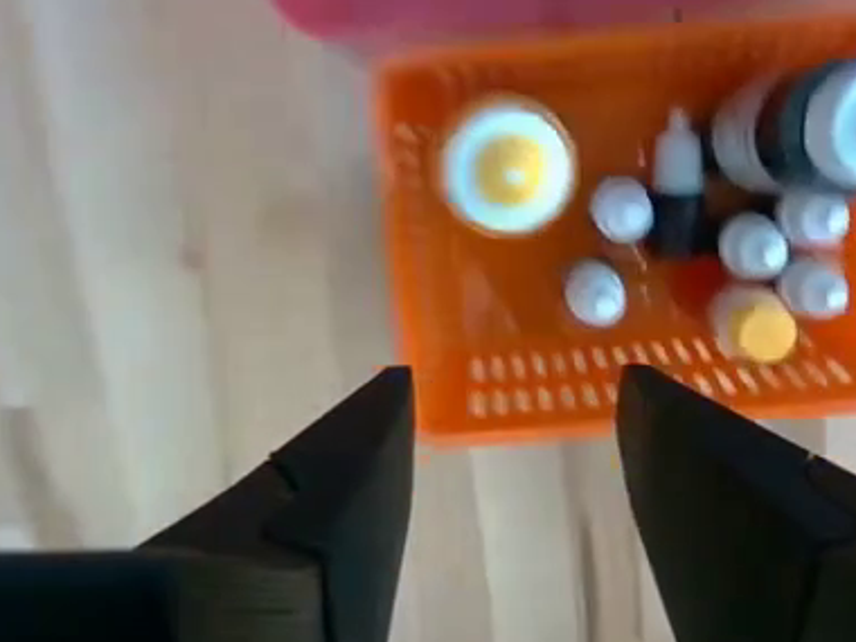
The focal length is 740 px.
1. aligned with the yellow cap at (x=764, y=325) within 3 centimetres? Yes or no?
no
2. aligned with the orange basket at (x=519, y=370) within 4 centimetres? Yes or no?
no
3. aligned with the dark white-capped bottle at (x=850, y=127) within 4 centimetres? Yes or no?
no
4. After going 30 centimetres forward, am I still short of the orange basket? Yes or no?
no
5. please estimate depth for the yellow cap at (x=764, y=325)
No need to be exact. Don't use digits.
twenty-one centimetres
